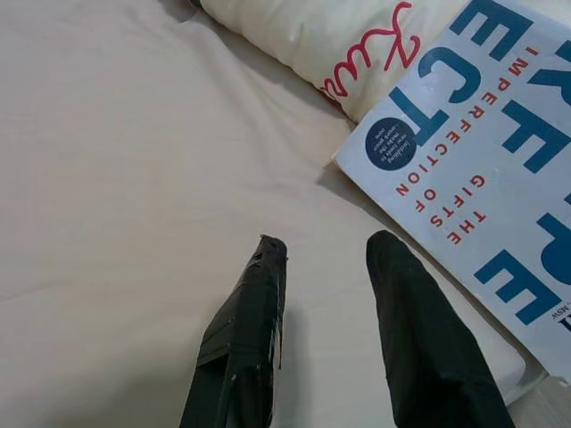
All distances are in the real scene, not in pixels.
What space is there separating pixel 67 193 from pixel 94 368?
9.9 cm

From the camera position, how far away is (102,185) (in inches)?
8.30

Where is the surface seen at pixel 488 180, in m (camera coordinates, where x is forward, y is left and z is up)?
(0.220, -0.121, 0.020)

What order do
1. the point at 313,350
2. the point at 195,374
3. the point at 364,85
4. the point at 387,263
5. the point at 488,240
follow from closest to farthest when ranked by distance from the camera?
the point at 195,374, the point at 387,263, the point at 313,350, the point at 488,240, the point at 364,85

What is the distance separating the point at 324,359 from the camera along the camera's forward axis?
183 mm

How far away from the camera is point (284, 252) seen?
4.03 inches

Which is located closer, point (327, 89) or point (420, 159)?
point (420, 159)

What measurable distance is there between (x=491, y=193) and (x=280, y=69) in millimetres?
194

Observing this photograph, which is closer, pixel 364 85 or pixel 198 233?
pixel 198 233

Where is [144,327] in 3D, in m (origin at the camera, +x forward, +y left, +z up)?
(0.173, 0.068, -0.054)

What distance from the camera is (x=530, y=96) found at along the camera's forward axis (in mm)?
208

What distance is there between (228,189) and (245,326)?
0.17m

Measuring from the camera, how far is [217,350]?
6.7cm

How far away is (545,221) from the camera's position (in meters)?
0.21

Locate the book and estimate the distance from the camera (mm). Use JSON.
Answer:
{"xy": [481, 177], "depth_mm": 222}

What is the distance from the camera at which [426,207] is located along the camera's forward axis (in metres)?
0.23

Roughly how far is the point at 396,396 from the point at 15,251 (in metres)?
0.19

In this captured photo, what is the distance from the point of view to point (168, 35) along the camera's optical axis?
1.007 ft
